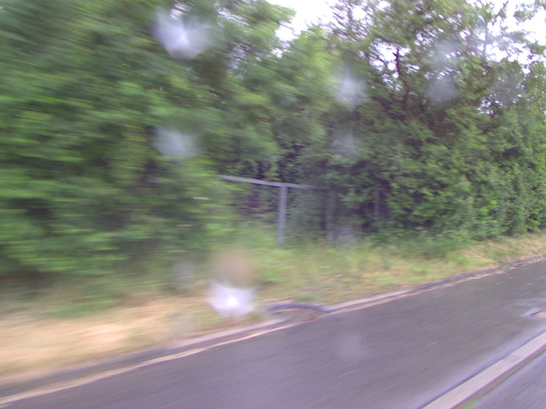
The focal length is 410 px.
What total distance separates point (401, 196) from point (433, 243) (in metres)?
1.76

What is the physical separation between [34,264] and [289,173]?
1353 cm

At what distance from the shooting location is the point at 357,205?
1125 centimetres

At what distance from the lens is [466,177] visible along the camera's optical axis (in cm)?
1042

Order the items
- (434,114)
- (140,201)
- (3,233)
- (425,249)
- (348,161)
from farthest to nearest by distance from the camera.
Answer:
(434,114) → (348,161) → (425,249) → (140,201) → (3,233)

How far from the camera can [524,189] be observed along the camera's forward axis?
12.2m

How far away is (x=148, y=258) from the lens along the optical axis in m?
5.35

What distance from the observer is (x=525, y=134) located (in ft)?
39.2

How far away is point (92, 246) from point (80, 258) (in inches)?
7.0

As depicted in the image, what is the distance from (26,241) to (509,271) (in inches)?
360

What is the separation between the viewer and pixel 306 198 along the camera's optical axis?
39.5 feet

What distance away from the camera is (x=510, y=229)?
41.8ft

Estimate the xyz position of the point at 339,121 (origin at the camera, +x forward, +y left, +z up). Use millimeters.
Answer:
(13564, -2223, 2668)

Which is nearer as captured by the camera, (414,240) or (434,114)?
(414,240)

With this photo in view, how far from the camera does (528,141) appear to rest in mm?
12190

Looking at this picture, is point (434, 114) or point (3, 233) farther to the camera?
point (434, 114)

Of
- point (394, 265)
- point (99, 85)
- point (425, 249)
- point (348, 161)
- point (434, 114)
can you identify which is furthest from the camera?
point (434, 114)

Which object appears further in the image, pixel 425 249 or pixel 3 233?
pixel 425 249

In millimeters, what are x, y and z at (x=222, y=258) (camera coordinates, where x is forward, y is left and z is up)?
(6709, 825, -853)

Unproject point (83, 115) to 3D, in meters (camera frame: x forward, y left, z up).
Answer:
(4.71, 2.18, 0.99)

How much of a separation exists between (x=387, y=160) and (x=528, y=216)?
5.73 m

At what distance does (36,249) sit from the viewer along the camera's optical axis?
4.30 metres

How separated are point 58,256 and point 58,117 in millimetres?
1590
